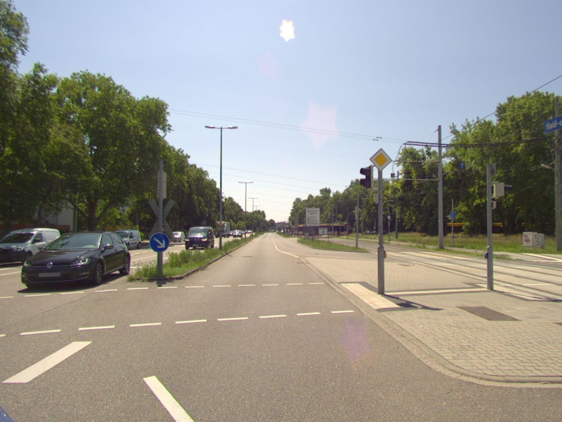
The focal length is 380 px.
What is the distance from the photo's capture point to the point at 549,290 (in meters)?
10.7

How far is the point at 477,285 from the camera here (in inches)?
445

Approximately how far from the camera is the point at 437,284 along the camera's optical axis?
37.1ft

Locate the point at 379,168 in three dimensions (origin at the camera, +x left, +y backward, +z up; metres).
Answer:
(-2.44, -9.42, 1.02)

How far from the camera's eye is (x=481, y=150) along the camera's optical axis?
164 feet

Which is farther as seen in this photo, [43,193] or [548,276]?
[43,193]

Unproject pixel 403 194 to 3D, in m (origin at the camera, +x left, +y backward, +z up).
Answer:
(-18.22, -56.29, 2.39)

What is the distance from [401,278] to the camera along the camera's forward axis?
12.4 meters

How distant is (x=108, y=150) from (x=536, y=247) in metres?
43.4

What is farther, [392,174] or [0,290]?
[392,174]

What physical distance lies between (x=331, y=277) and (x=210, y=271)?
4.46m

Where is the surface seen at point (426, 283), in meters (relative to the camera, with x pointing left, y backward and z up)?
(-4.40, -11.42, -2.13)

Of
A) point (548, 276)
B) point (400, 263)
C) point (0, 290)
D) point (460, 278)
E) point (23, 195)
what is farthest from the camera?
point (23, 195)

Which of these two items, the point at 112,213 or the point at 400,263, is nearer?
the point at 400,263

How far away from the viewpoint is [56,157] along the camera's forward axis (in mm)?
31809

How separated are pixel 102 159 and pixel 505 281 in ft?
137

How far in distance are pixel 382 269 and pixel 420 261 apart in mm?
5897

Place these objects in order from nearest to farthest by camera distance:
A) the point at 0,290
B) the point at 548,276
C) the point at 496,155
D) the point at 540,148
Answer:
the point at 0,290
the point at 548,276
the point at 540,148
the point at 496,155

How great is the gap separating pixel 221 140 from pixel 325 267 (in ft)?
48.7

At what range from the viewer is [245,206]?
58.9 metres

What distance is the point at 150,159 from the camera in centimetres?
4496

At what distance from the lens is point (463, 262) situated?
796 inches

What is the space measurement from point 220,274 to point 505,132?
49034 mm
